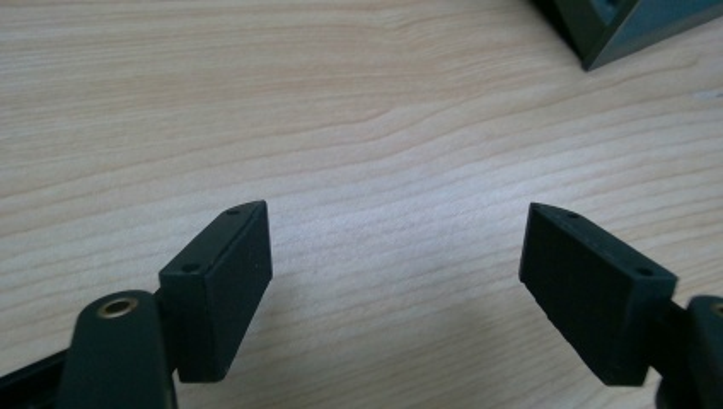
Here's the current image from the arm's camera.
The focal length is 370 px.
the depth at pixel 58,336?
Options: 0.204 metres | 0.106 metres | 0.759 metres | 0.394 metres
0.106 metres
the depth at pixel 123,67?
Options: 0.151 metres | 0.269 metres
0.151 metres
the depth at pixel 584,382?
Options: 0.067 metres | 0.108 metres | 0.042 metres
0.108 metres
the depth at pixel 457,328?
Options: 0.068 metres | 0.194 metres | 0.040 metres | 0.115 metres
0.115 metres
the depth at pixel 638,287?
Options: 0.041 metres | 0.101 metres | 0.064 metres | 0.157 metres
0.064 metres
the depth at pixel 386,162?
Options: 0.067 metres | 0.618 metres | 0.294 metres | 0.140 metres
0.140 metres
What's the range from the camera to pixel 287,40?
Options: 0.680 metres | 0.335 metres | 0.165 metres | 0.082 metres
0.165 metres
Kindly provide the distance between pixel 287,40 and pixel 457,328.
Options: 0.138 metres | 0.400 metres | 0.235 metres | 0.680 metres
0.138 metres
